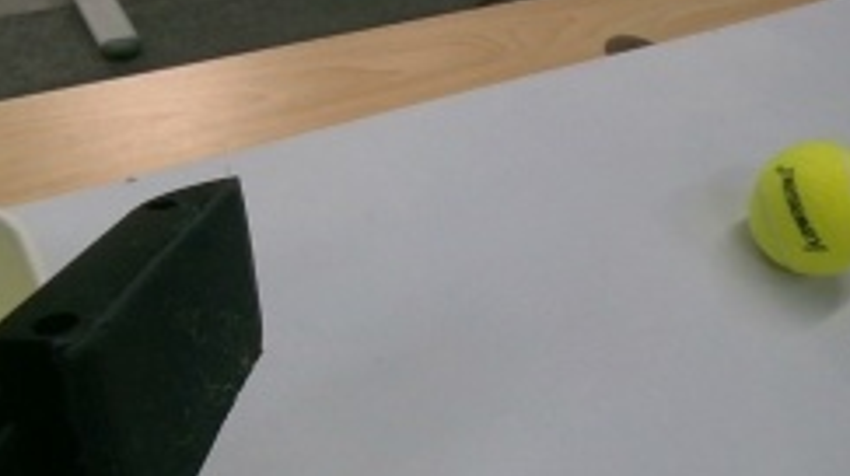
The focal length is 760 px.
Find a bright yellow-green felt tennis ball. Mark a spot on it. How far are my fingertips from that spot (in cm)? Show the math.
Where the fingertips would meet: pixel (547, 254), depth ≈ 10.8 cm
Bright yellow-green felt tennis ball: pixel (820, 190), depth ≈ 35.3 cm
Forward = object depth − fingertip depth = 35.3 − 10.8 = 24.5 cm
Right of the fingertips ≈ 13.8 cm
Down from the fingertips ≈ -4.0 cm
Total distance = √(forward² + right² + down²) = √(24.5² + 13.8² + (-4.0)²) = 28.4 cm
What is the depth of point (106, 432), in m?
0.069
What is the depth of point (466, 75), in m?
0.488
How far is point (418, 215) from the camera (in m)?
0.369
